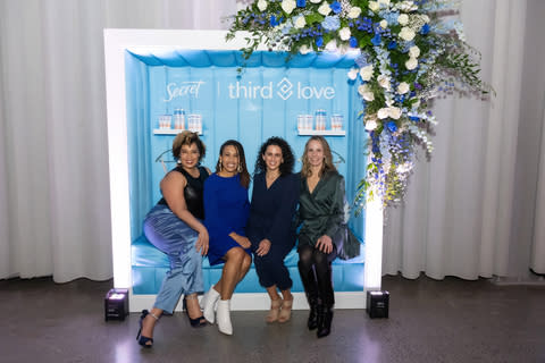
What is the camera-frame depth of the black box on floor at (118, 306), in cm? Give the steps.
Edges: (116, 288), (116, 320)
Actual size across the line of sight ≈ 22.0 cm
Apparent size = 320 − 288 = 32 px
Focal length ≈ 430 px
Distance from the camera = focal length × actual size / apparent size = 430 × 22.0 / 32 = 295.6 cm
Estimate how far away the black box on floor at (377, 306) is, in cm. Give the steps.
Edges: (377, 290), (377, 318)
Actual size across the line of sight ≈ 19.8 cm
Apparent size = 318 − 290 = 28 px
Distance from the camera = focal length × actual size / apparent size = 430 × 19.8 / 28 = 304.1 cm
